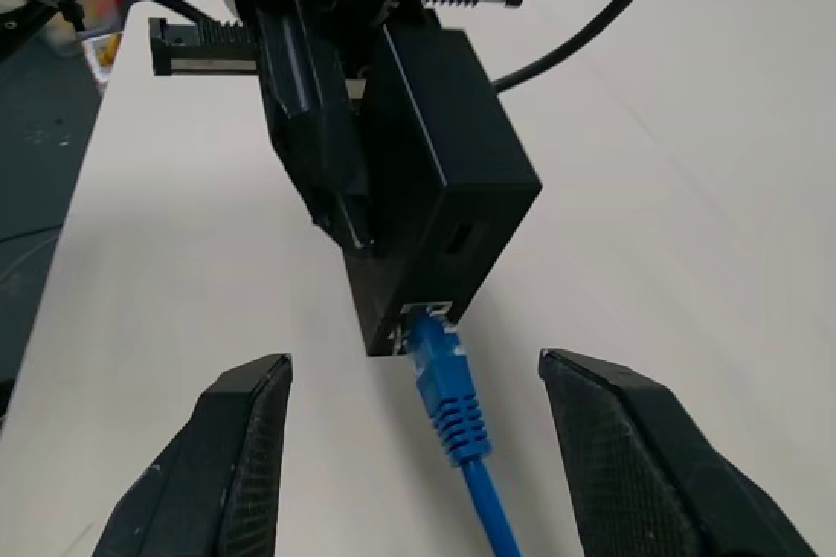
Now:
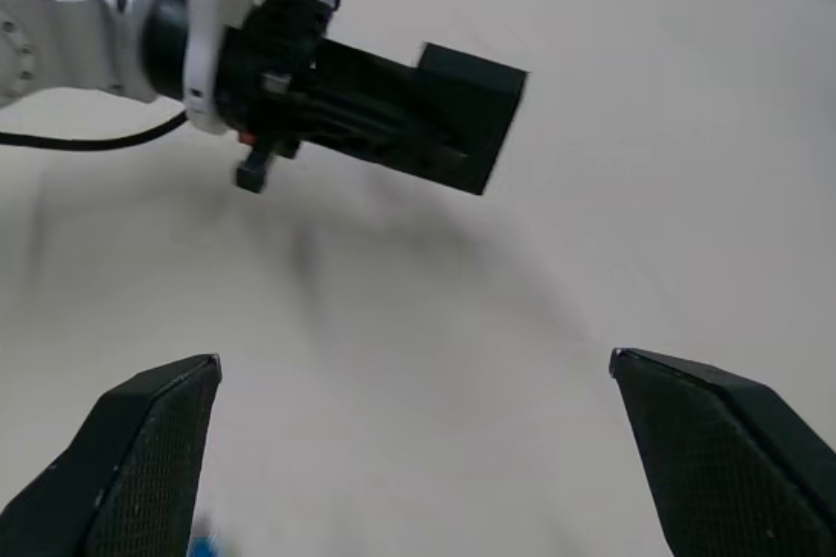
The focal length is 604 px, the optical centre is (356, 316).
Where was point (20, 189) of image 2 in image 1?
[194, 213]
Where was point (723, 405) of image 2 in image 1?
on the gripper
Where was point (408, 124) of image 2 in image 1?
moved
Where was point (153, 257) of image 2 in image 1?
[322, 283]
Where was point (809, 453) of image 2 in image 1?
on the gripper
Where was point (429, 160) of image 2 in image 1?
moved
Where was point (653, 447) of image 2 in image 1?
on the gripper
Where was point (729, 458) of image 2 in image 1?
on the gripper
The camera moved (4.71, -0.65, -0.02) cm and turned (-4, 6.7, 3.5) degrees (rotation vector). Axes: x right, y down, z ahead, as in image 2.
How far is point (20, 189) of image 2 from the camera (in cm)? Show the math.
Same point in image 1: (194, 213)
Lens distortion: small
Without the rotation = (194, 213) rotated by (4, -6.7, -3.5) degrees = (105, 177)
Parallax in x = 105 - 20 = 85 px
Pixels from centre = 105 - 356 = -251 px
Depth = (focal length × move right - pixels from centre × move ahead) / parallax = (604 × 4.71 - (-251) × (-0.02)) / 85 = (2844.84 - 5.02) / 85 = 2839.82 / 85 = 33.4 cm
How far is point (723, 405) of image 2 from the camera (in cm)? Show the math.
Same point in image 1: it moves with the camera, so can't triangulate
Depth ≈ 7.3 cm
